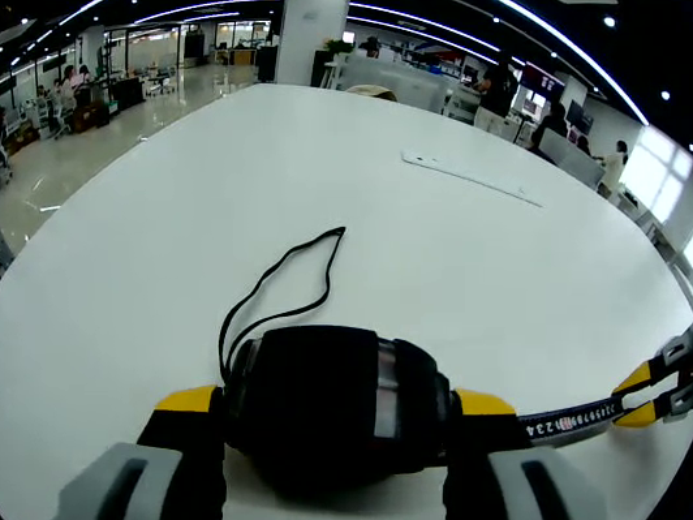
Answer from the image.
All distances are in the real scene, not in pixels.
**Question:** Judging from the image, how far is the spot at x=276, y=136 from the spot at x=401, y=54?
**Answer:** 555.5 centimeters.

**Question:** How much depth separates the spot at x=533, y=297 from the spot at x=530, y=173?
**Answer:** 36.2 centimeters.

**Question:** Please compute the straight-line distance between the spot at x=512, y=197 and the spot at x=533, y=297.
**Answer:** 26.4 centimeters.

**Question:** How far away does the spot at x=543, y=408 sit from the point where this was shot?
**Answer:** 14.5 centimeters.

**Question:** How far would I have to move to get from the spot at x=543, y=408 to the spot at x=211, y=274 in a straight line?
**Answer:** 27.0 centimeters.

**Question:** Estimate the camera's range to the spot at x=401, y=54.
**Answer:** 422.5 centimeters.

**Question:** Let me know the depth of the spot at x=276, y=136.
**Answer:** 39.9 centimeters.

